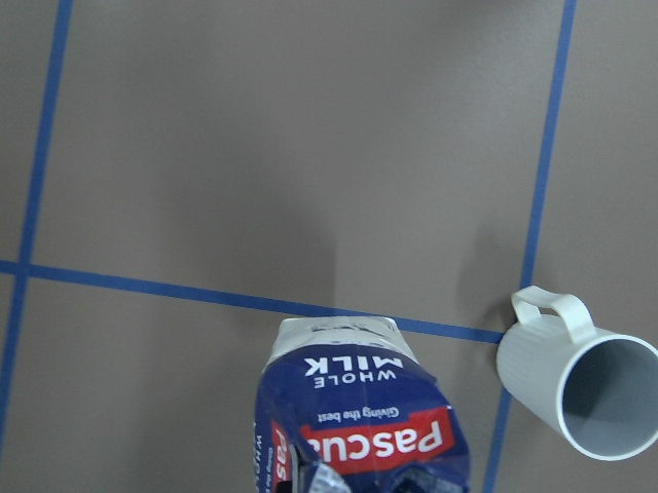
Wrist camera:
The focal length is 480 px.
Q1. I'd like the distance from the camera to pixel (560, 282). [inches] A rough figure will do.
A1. Its depth is about 16 inches.

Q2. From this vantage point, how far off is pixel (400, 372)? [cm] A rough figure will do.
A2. The depth is 17 centimetres.

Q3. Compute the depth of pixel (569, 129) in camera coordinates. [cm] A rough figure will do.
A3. It's 39 centimetres away.

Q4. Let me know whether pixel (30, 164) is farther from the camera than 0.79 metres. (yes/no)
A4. No.

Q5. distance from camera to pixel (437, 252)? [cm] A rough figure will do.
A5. 39 centimetres or so.

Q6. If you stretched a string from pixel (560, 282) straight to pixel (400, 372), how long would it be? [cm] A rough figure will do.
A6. Just about 29 centimetres.

